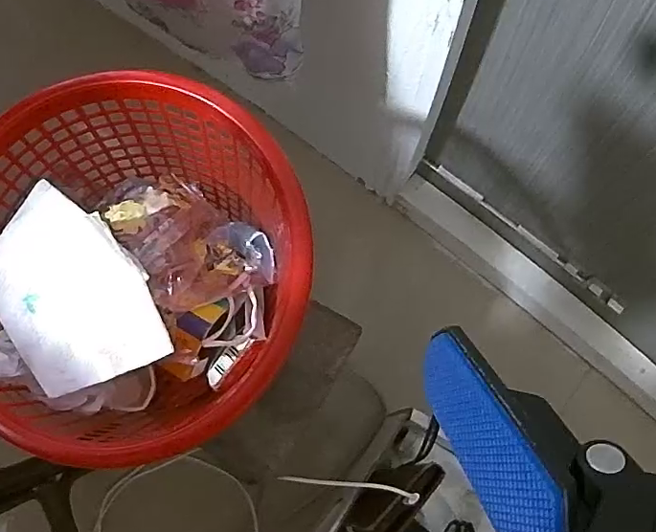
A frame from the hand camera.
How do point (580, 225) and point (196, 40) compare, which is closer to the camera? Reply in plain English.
In the depth comparison of point (580, 225) and point (196, 40), the closer one is point (196, 40).

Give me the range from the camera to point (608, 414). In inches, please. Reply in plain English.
The z-distance from the camera to point (608, 414) is 26 in.

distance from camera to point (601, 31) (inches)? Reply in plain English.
The range from the camera to point (601, 31) is 13 in.

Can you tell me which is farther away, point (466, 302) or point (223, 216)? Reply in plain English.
Looking at point (466, 302) and point (223, 216), the one further back is point (466, 302).

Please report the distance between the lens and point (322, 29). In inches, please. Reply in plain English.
The depth of point (322, 29) is 19 in.

